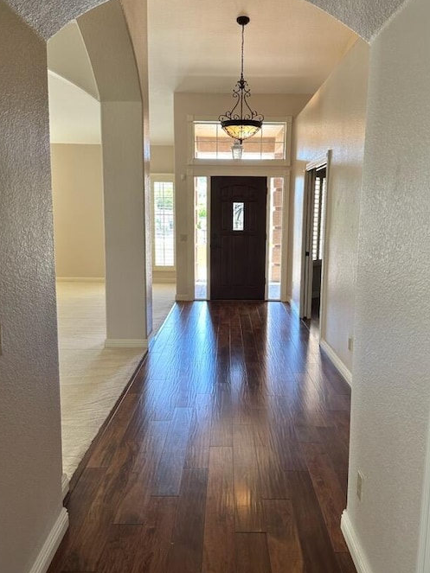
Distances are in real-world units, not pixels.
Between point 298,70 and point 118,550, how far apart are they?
640 cm

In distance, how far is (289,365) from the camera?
4.50 meters

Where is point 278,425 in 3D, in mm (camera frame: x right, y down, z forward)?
(432, 953, 3143)

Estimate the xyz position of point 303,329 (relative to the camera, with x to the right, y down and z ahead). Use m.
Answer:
(1.13, 0.56, 5.92)

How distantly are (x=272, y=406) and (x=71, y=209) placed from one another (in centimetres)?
762

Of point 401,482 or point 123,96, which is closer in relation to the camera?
point 401,482

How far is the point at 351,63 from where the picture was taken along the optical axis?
4.10 m

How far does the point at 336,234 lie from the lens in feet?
14.9

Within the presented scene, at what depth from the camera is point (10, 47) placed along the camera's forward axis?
1.57 meters

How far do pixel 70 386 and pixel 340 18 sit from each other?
3.26 meters

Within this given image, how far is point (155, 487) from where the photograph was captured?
7.89ft

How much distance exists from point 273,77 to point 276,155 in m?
1.23

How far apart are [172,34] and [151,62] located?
100 centimetres

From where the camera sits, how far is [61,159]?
31.7ft

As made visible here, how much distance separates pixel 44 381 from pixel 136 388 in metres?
2.02

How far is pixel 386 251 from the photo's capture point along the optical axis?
63.8 inches

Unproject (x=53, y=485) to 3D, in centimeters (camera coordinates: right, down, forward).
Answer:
(-69, 86, 199)

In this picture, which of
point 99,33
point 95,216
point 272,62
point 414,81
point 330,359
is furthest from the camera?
point 95,216

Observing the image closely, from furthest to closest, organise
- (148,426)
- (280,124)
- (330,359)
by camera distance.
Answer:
(280,124) → (330,359) → (148,426)

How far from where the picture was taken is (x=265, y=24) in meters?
5.10

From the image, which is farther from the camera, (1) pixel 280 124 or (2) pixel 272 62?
(1) pixel 280 124

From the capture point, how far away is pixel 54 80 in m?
6.23

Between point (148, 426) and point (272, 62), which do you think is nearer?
point (148, 426)
